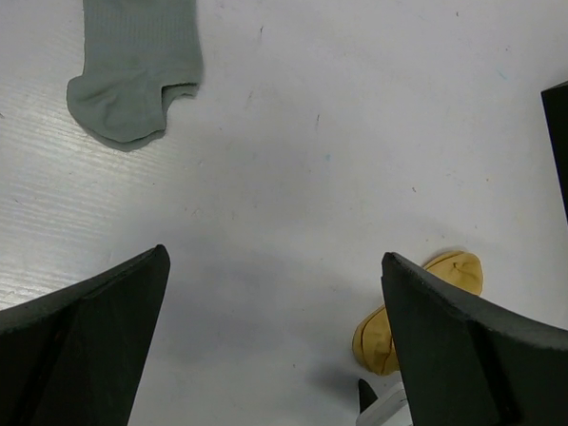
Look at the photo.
How much is the distance from the grey sock at pixel x=138, y=60 to pixel x=535, y=192 in cm? As the crow flies, the grey sock at pixel x=138, y=60 to pixel x=535, y=192 is 46.0 cm.
Which one is farther, camera-wise: the grey sock at pixel x=138, y=60 or pixel x=264, y=352? Of the grey sock at pixel x=138, y=60 and pixel x=264, y=352, the one sitting further away is pixel x=264, y=352.
What distance is pixel x=467, y=418 from the camera at in cm? Judging by eye, pixel x=467, y=418 is 7.8 cm from the camera.
Work out how far pixel x=368, y=250 is from pixel x=467, y=418. Answer in cm. The straight-line distance between pixel x=368, y=250 and pixel x=467, y=418 is 28.5 cm.
Say how far pixel x=468, y=149 is from pixel x=450, y=22. Answer in cm. Taking depth into account, pixel x=468, y=149 and pixel x=450, y=22 are 13.5 cm apart.
Estimate how far from the lens pixel x=468, y=149 is. Answer in cm. Measured from the camera, pixel x=468, y=149 is 40.3 cm away.
i need the depth for pixel x=368, y=250
Answer in cm. The camera depth at pixel x=368, y=250 is 36.0 cm.
